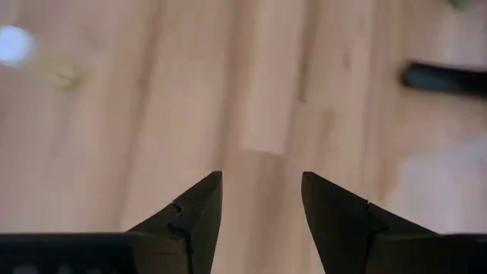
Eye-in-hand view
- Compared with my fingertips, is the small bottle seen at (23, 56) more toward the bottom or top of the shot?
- The small bottle seen at (23, 56) is closer to the top edge than the fingertips.
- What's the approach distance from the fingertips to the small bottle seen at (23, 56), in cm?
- Close to 8.4 cm.
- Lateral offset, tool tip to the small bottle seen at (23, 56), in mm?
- Just about 163 mm left.
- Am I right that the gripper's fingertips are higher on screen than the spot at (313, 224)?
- Yes.
